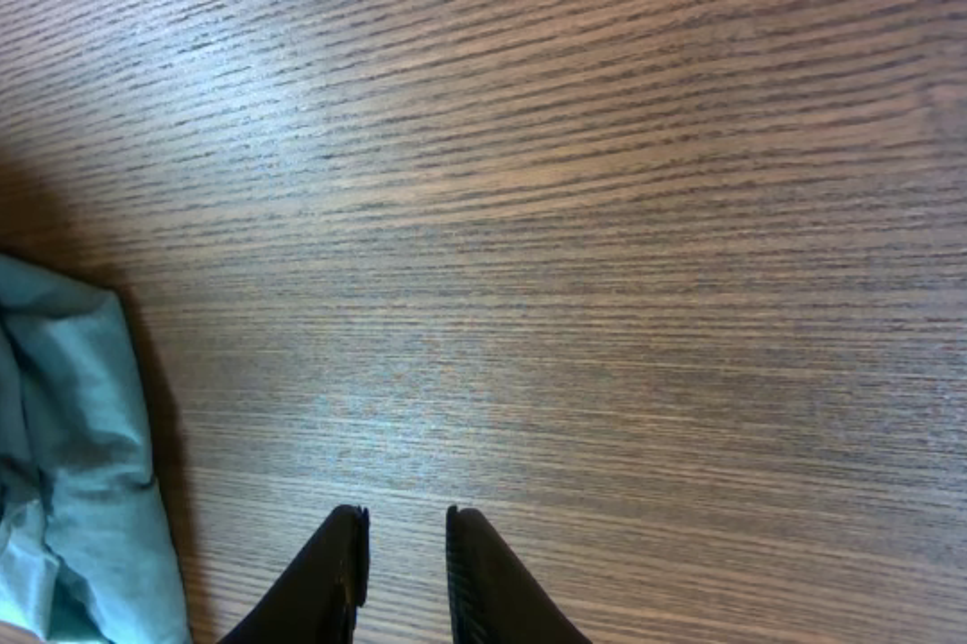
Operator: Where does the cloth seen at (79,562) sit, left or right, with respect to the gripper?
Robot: left
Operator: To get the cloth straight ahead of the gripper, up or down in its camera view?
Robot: down
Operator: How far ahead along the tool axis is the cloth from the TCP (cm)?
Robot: 9
